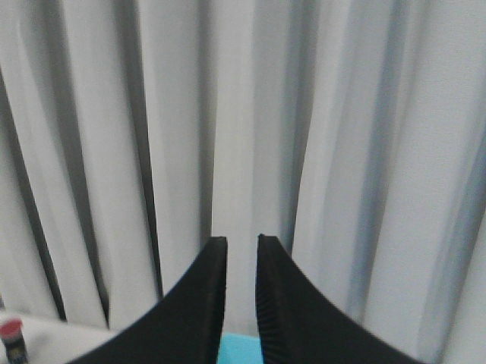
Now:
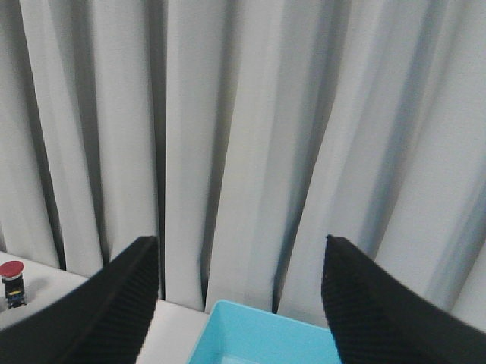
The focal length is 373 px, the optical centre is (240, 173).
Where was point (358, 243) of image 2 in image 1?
[352, 257]
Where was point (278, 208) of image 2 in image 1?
[269, 231]
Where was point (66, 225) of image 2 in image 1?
[60, 271]
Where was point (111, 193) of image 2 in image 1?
[103, 234]
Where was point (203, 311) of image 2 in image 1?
hidden
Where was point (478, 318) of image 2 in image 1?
[480, 320]
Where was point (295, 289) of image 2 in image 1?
hidden
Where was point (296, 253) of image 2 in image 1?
hidden
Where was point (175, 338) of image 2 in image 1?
out of view
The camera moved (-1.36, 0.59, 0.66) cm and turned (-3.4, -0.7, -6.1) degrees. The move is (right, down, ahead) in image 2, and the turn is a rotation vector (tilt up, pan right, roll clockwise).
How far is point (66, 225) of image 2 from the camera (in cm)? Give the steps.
Match in image 1: (60, 271)
Lens distortion: small
Corrected for the turn = (60, 271) rotated by (3.4, 0.7, 6.1) degrees = (60, 228)
Disparity in x = 60 - 66 = -6 px, too small to triangulate
Estimated depth ≈ 68.2 cm
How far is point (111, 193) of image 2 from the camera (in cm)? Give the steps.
Match in image 1: (103, 234)
Lens distortion: small
Corrected for the turn = (103, 234) rotated by (3.4, 0.7, 6.1) degrees = (105, 197)
Disparity in x = 105 - 111 = -6 px, too small to triangulate
Estimated depth ≈ 63.5 cm
